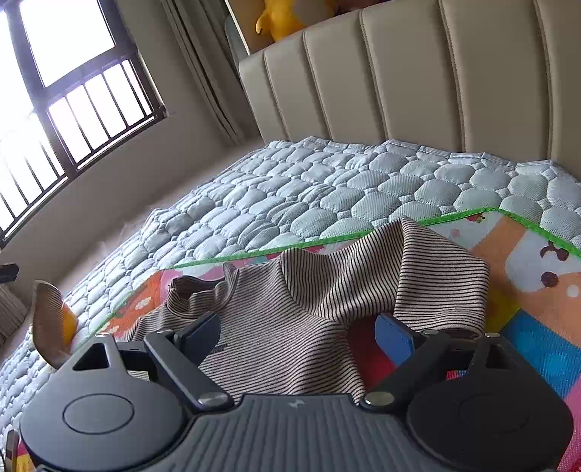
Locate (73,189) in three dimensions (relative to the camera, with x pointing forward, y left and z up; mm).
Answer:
(1204, 1199, 271)

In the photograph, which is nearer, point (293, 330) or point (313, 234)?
point (293, 330)

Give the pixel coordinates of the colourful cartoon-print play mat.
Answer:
[547, 273]

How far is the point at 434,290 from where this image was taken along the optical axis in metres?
0.238

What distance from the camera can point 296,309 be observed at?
290 millimetres

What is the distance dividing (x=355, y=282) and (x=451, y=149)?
39.5 centimetres

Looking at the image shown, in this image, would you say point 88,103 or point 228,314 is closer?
point 228,314

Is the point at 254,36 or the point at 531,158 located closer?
the point at 531,158

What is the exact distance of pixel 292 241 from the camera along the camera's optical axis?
1.412 ft

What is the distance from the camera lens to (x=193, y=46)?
1308mm

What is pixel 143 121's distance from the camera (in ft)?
4.663

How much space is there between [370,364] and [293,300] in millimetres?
108

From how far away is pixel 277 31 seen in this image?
2.581 ft

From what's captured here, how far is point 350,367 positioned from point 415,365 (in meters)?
0.170

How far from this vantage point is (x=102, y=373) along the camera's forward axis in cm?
5.6

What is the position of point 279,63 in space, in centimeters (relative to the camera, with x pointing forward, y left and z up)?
(69.7, 3.2, 49.1)

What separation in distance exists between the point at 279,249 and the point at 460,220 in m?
0.260

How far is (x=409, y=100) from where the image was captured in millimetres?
491
